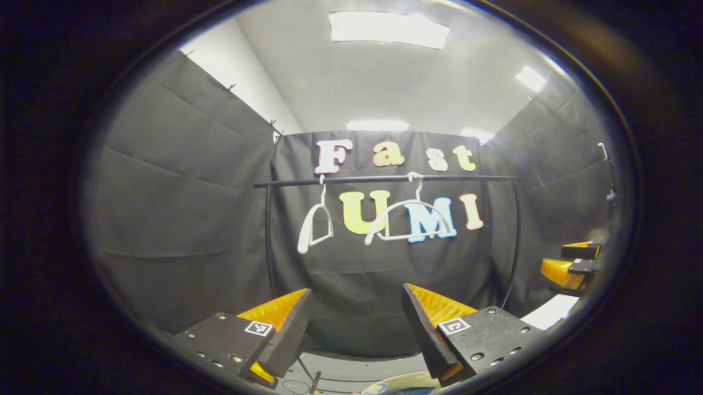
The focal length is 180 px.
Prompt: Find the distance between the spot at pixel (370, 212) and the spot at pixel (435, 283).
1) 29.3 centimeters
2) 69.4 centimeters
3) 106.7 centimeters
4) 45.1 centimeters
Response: 2) 69.4 centimeters

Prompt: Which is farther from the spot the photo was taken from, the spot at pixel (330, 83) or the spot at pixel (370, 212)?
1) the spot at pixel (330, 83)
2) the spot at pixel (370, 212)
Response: 1) the spot at pixel (330, 83)

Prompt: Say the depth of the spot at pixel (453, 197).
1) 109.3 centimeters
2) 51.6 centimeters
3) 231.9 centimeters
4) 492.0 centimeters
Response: 1) 109.3 centimeters

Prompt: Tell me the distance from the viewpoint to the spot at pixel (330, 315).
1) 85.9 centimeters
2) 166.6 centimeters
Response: 1) 85.9 centimeters

